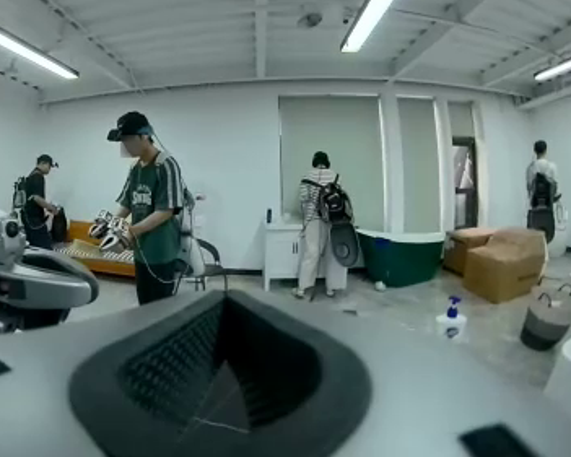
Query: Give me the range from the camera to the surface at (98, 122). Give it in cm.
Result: 279.2 cm
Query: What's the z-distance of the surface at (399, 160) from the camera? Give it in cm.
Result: 337.7 cm
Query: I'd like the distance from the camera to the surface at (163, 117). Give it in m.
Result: 2.904 m
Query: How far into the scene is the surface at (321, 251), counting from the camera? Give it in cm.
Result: 276.6 cm
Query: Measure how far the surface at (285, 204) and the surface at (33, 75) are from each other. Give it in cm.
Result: 428.6 cm
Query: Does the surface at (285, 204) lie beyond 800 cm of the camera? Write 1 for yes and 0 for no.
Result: 0
